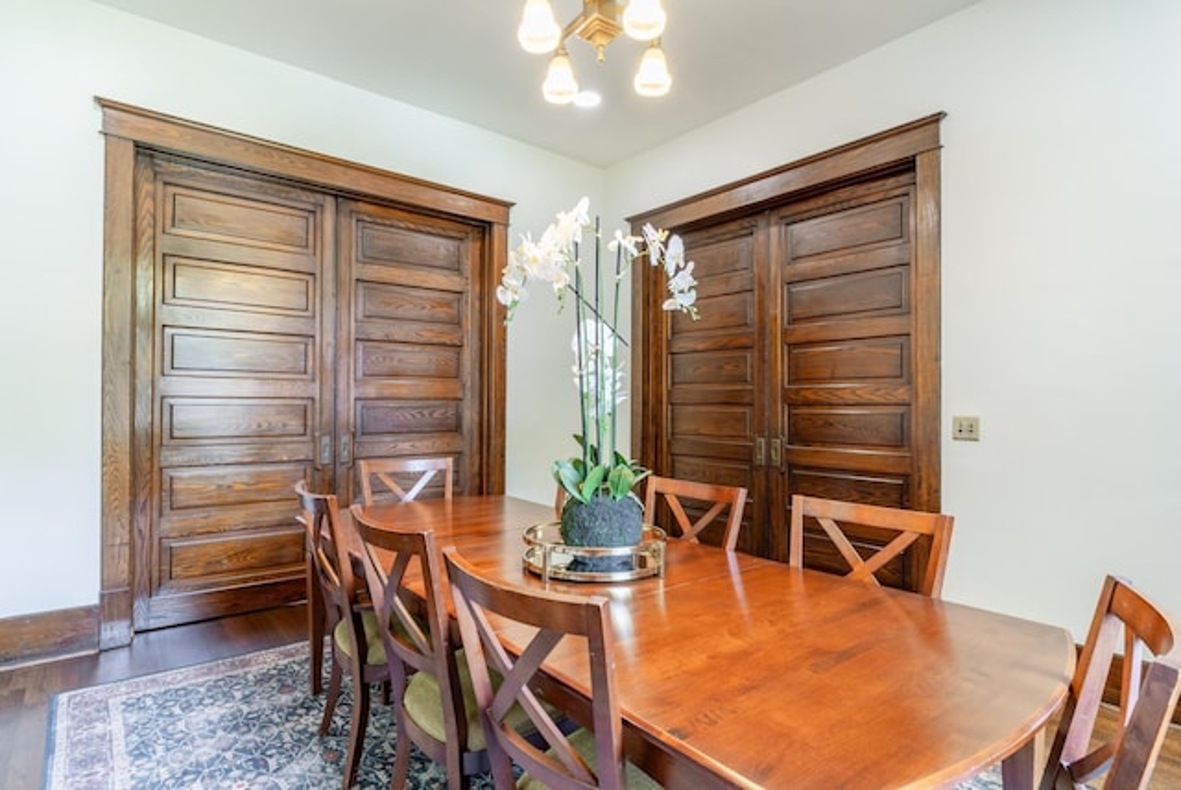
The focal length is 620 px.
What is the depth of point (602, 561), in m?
1.638
